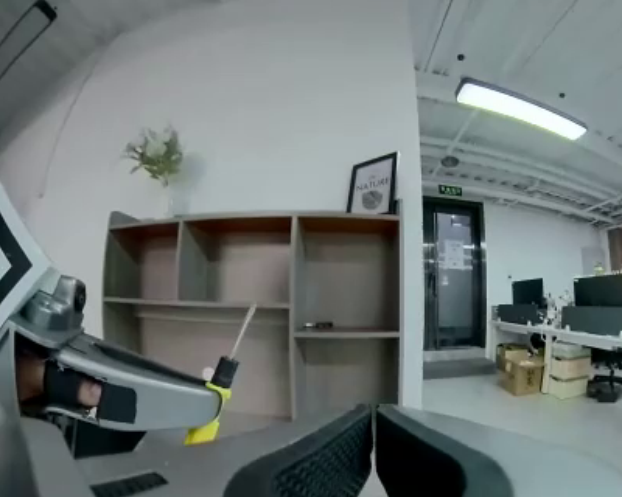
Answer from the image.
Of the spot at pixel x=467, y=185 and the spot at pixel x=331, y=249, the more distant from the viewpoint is the spot at pixel x=467, y=185.
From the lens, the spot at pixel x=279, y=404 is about 25.0 inches away.
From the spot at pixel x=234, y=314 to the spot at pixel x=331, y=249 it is 13.9 inches.
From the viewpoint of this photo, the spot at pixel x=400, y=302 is 20.0 inches away.
